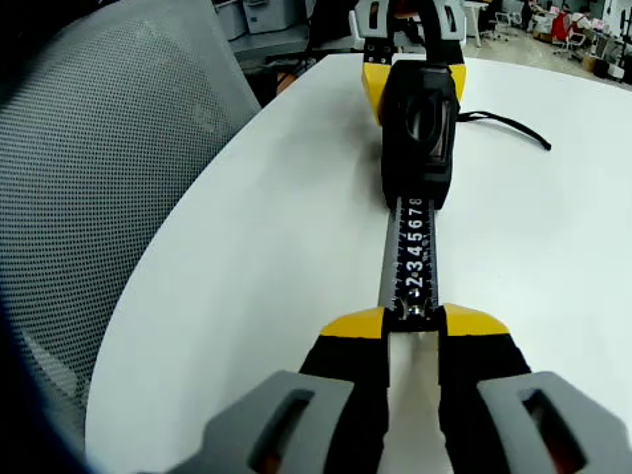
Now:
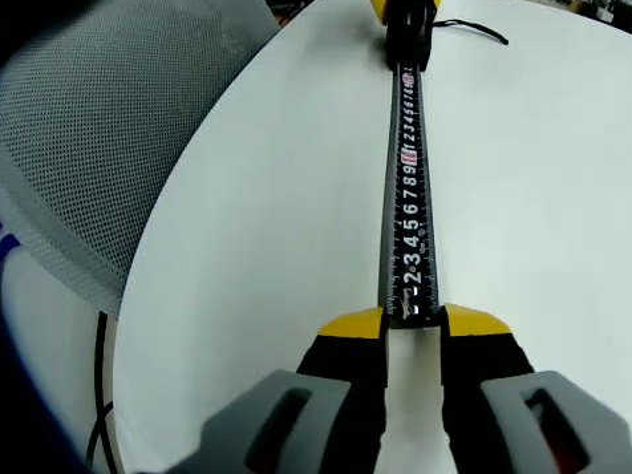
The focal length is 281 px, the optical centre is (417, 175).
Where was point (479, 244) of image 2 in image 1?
out of view
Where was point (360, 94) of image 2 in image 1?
[338, 254]
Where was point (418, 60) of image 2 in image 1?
[428, 197]
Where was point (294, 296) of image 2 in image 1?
out of view
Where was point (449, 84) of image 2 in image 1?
[472, 234]
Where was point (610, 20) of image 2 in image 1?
[621, 76]
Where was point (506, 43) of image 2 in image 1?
[545, 144]
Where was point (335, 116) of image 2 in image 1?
[298, 294]
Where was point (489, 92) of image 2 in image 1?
[529, 245]
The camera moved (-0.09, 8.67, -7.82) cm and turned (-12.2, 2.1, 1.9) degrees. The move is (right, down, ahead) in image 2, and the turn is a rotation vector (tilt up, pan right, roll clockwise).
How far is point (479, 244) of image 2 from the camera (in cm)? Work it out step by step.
Same point in image 1: out of view, so can't triangulate
Depth by eye ≈ 15.5 cm
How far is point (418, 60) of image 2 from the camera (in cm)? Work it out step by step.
Same point in image 1: (428, 197)
Lens distortion: too large to triangulate
Depth by eye ≈ 25.5 cm
